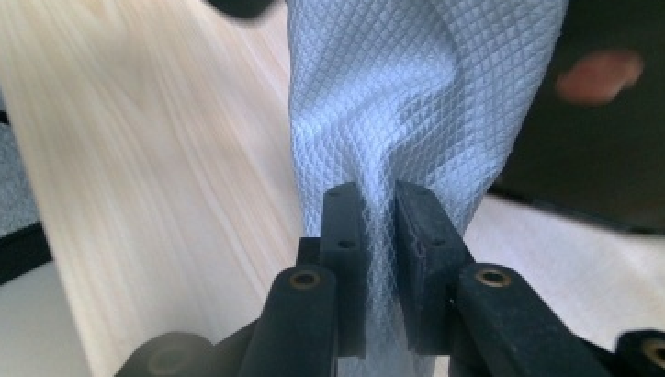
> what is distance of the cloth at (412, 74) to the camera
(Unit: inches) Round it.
Around 4 in.
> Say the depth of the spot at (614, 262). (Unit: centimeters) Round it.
Around 16 cm.
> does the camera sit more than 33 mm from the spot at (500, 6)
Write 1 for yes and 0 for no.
1
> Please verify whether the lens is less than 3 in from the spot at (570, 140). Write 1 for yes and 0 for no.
0
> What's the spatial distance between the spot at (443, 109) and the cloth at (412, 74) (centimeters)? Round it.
Around 1 cm.
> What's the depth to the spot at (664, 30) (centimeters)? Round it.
Around 9 cm.
